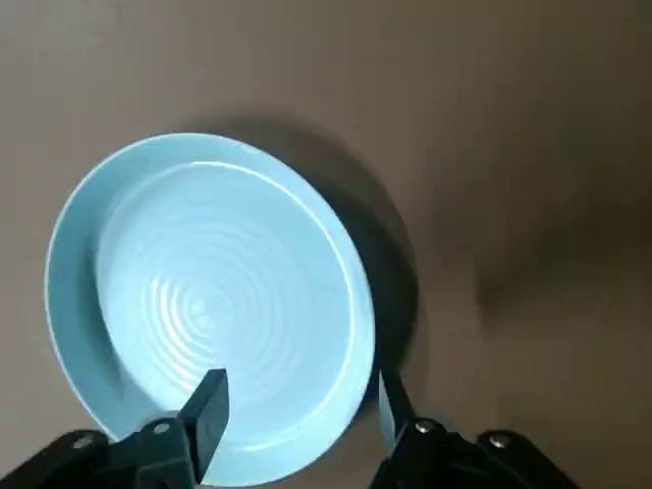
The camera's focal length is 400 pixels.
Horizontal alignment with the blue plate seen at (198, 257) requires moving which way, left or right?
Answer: left
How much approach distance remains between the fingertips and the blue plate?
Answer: approximately 5.4cm
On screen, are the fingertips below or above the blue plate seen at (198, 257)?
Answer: below
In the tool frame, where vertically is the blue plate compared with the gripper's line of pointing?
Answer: up: 4.3cm
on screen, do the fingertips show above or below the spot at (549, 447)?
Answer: above
